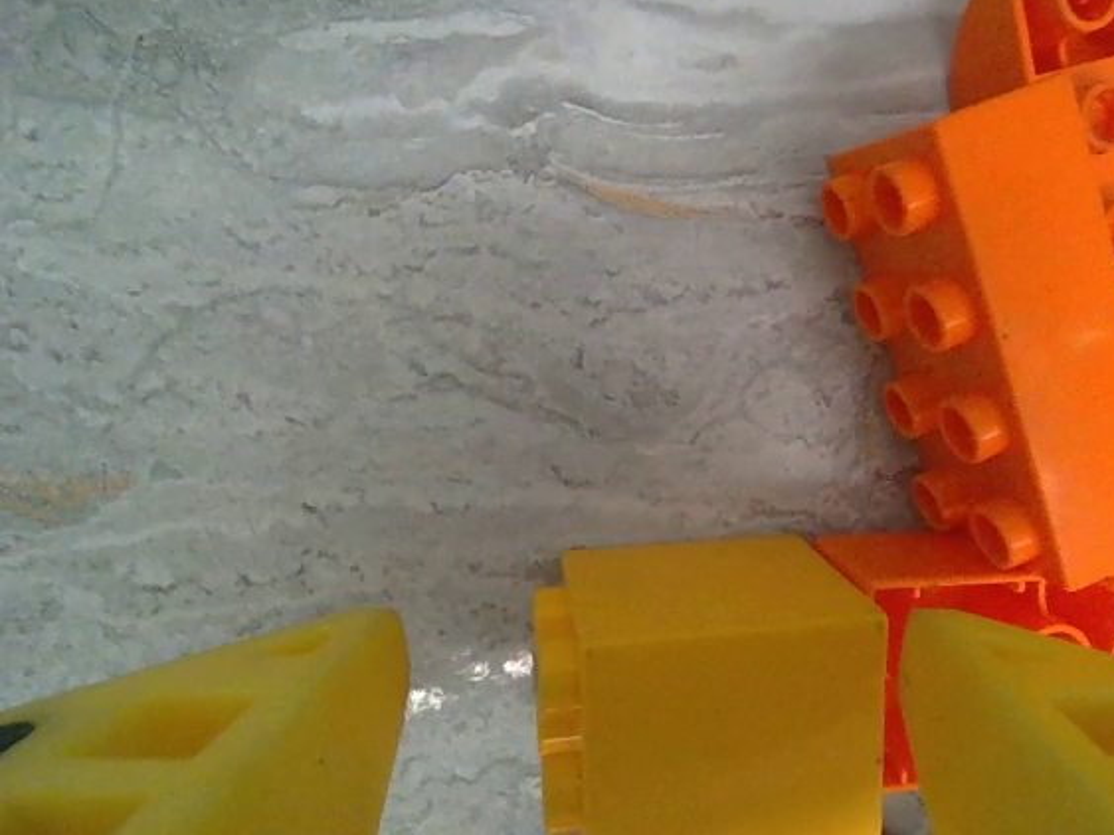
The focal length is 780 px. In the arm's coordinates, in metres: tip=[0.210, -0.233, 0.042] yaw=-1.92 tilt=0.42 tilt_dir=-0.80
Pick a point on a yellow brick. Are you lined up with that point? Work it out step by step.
Yellow brick: at (713, 679)
Spot straight below the gripper: (653, 653)
Gap right in the picture ≈ 0.006 m
Gap up in the picture ≈ -0.003 m
Picture right, in the arm's axes = (cos(yaw), sin(yaw)) = (cos(-1.92), sin(-1.92)) = (-0.342, -0.940)
Picture up, in the arm's axes = (-sin(yaw), cos(yaw)) = (0.940, -0.342)
Move = gap right * picture right + gap up * picture up = 0.006 * (-0.342, -0.940) + (-0.003) * (0.940, -0.342) = (-0.005, -0.005) m
New position = tip + move = (0.210, -0.233) + (-0.005, -0.005) = (0.205, -0.238) m
Length of the move = sqrt((-0.005)^2 + (-0.005)^2) = 0.007 m
Lined up (within 0.02 m)? 0.007 < 0.02, so yes
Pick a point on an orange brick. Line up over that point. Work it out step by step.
Orange brick: at (1020, 351)
Spot straight below the gripper: (653, 653)
Gap right in the picture ≈ 0.046 m
Gap up in the picture ≈ 0.036 m
Picture right, in the arm's axes = (cos(yaw), sin(yaw)) = (cos(-1.92), sin(-1.92)) = (-0.342, -0.940)
Picture up, in the arm's axes = (-sin(yaw), cos(yaw)) = (0.940, -0.342)
Move = gap right * picture right + gap up * picture up = 0.046 * (-0.342, -0.940) + 0.036 * (0.940, -0.342) = (0.018, -0.056) m
New position = tip + move = (0.210, -0.233) + (0.018, -0.056) = (0.228, -0.289) m
Length of the move = sqrt(0.018^2 + (-0.056)^2) = 0.059 m
Lined up before moving (within 0.02 m)? 0.059 >= 0.02, so no
